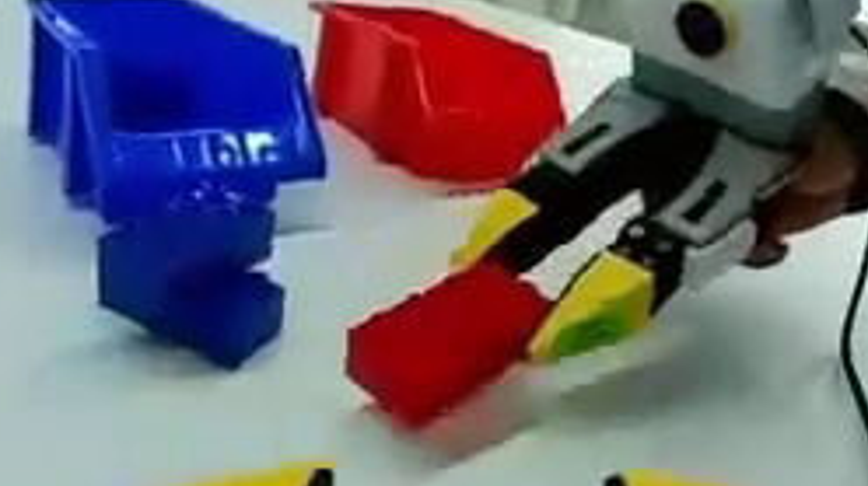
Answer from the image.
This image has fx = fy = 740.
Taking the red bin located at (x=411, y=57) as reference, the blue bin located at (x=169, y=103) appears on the left side in the photo.
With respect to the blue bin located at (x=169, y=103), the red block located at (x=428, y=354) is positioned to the right in the frame.
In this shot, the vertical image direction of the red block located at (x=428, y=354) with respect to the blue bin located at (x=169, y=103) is down.
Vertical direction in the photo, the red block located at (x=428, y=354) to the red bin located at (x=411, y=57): up.
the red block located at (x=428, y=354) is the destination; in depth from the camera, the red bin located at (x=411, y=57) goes closer
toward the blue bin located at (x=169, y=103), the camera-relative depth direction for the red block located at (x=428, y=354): farther
